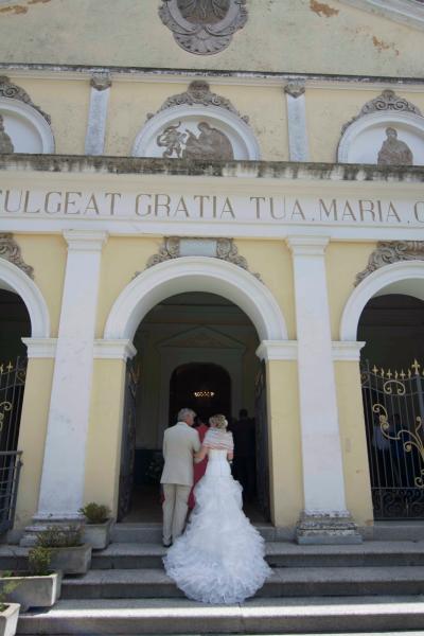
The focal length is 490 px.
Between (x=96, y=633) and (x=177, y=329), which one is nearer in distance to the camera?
(x=96, y=633)

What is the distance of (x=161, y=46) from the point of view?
8.67 m

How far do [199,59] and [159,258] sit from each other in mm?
4018

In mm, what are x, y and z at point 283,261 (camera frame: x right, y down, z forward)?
(1059, -839, 7238)

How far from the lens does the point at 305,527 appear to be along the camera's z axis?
19.5 ft

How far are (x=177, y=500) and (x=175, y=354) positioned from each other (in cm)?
579

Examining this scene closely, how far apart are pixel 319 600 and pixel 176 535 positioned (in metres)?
1.72

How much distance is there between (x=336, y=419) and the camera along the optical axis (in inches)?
255

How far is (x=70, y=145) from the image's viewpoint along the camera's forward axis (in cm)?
793

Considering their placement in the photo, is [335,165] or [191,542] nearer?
[191,542]

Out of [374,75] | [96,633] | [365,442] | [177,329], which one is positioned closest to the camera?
[96,633]

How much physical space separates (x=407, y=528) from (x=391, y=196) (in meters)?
4.74

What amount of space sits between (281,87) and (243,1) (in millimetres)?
2056

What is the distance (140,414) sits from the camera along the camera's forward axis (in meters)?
10.8

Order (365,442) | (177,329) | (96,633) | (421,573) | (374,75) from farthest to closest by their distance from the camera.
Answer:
(177,329) → (374,75) → (365,442) → (421,573) → (96,633)

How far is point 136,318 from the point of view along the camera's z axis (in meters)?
7.26

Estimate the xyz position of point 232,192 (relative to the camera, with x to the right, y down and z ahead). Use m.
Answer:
(0.31, -1.91, 7.42)

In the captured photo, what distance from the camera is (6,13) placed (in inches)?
347

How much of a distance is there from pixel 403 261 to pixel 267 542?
4.38m

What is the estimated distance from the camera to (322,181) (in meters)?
7.35

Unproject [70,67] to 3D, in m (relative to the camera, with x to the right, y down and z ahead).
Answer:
(-2.36, -4.18, 8.16)

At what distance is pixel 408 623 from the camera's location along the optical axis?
13.7 ft

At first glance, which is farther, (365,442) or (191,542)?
(365,442)
